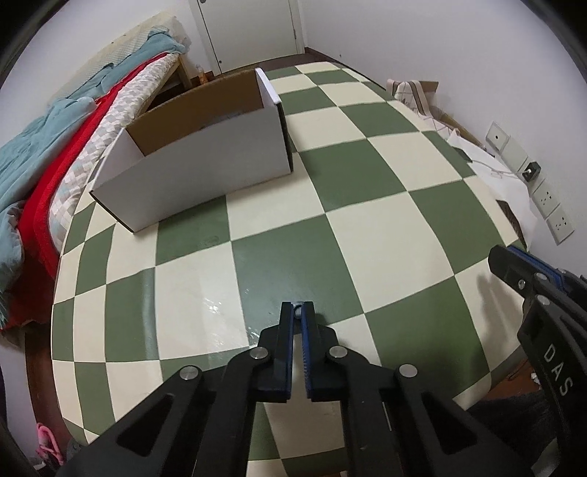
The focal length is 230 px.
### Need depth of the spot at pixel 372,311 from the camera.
In camera coordinates, the spot at pixel 372,311 has a depth of 13.4cm.

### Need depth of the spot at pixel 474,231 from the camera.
In camera coordinates, the spot at pixel 474,231 has a depth of 14.7cm.

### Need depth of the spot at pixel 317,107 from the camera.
In camera coordinates, the spot at pixel 317,107 has a depth of 25.0cm.

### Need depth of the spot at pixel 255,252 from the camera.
In camera coordinates, the spot at pixel 255,252 has a depth of 16.4cm.

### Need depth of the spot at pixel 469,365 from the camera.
In camera coordinates, the spot at pixel 469,365 has a depth of 10.4cm.

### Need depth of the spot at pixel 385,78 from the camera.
In camera coordinates, the spot at pixel 385,78 has a depth of 90.5cm.

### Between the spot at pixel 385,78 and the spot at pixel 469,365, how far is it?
The straight-line distance between the spot at pixel 469,365 and the spot at pixel 385,78 is 135.2cm.

